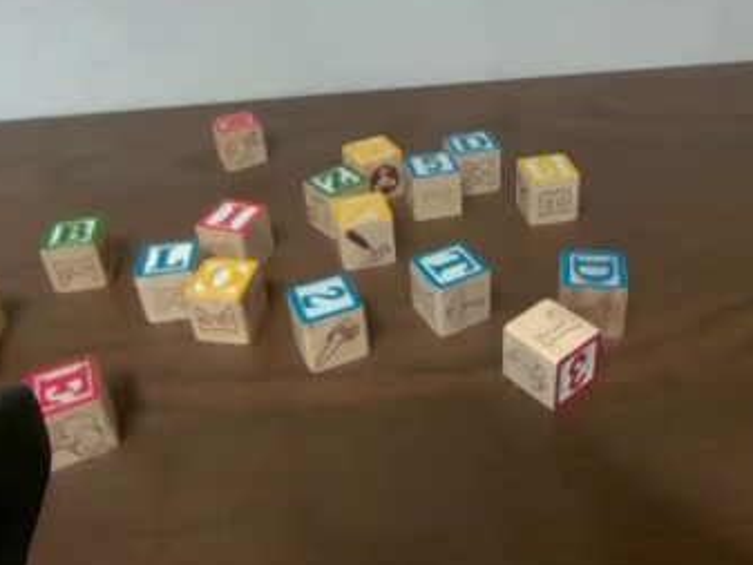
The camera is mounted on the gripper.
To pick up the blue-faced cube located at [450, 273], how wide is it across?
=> 4.0 cm
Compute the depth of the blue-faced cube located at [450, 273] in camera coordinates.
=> 34.8 cm
